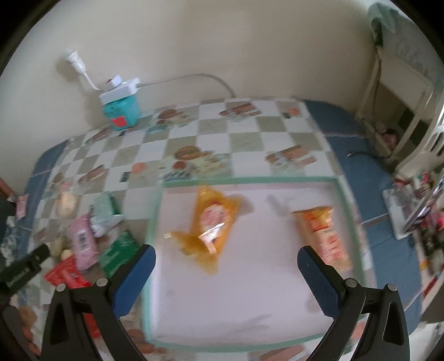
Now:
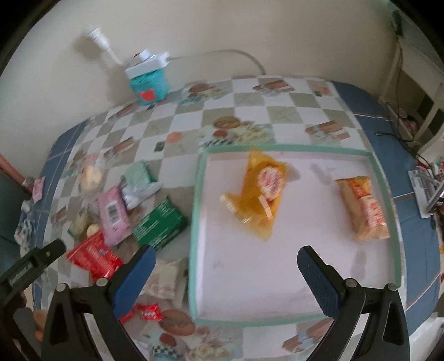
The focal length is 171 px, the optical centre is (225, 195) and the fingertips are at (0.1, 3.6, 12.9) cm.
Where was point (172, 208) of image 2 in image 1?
[130, 240]
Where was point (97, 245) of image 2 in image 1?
[70, 269]
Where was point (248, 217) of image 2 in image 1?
[194, 253]
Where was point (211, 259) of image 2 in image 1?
[165, 288]
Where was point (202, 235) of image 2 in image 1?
[156, 266]
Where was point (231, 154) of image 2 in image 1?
[186, 188]
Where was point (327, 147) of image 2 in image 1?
[285, 176]
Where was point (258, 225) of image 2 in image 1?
[203, 261]
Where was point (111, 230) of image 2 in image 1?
[81, 256]
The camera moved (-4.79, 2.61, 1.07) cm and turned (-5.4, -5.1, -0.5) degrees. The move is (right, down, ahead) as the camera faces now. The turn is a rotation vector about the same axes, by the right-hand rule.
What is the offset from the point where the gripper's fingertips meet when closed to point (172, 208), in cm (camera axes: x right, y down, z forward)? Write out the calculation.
Match in image 1: (130, 240)
Lens distortion: too large to triangulate
Depth ≈ 21.8 cm
Right of the camera ≈ -7.0 cm
Down from the camera ≈ 1.6 cm
Offset = (right, down, depth) - fingertips = (-7.0, 1.6, 21.8) - (0.1, 3.6, 12.9) = (-7.1, -2.0, 8.9) cm
Between the fingers? no
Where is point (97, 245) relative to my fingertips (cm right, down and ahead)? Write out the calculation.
Match in image 1: (70, 269)
Lens distortion: too large to triangulate
Depth ≈ 18.3 cm
Right of the camera ≈ -17.8 cm
Down from the camera ≈ 7.0 cm
Offset = (right, down, depth) - fingertips = (-17.8, 7.0, 18.3) - (0.1, 3.6, 12.9) = (-17.9, 3.4, 5.4) cm
Between the fingers? no
